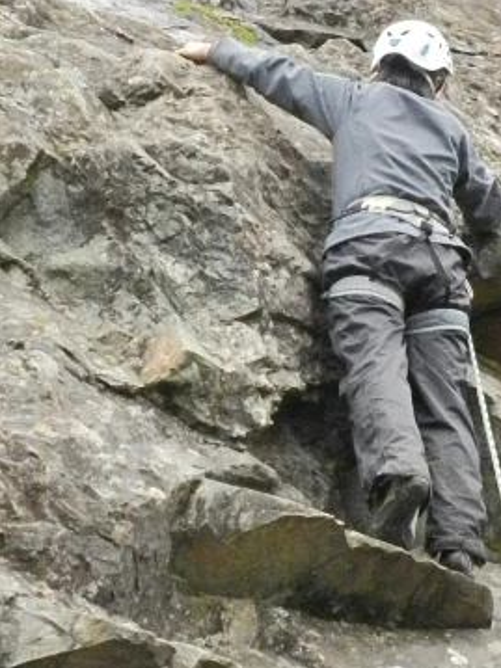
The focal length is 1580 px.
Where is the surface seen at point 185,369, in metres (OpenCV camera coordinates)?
(-0.34, 0.18, 8.16)

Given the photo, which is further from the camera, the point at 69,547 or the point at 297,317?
the point at 297,317

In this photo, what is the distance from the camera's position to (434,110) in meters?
9.77

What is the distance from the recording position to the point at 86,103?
920cm

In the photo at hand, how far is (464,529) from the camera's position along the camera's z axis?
8385 mm

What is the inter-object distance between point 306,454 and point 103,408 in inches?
64.0

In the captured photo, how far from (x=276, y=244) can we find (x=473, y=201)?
1.56m

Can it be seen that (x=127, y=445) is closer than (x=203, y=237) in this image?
Yes

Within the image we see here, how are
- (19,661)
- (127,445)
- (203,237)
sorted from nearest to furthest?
(19,661)
(127,445)
(203,237)

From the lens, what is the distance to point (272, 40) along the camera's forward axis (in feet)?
42.5

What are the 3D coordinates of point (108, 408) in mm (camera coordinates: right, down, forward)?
(-693, 364, 7762)

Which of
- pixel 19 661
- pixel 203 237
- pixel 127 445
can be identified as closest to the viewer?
pixel 19 661

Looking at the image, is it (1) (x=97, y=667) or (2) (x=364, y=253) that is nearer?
(1) (x=97, y=667)

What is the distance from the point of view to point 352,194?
9.36 metres

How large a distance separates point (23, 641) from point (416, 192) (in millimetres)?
4110

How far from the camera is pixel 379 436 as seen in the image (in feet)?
27.1

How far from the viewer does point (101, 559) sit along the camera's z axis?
6.89 m

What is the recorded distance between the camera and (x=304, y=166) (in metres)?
10.1

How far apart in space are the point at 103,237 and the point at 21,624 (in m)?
3.02

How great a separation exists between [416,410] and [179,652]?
2.75m

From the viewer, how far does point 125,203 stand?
8.88 metres

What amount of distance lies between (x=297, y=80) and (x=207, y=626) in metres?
3.95

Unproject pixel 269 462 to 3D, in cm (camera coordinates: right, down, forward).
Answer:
(10, 70, 862)
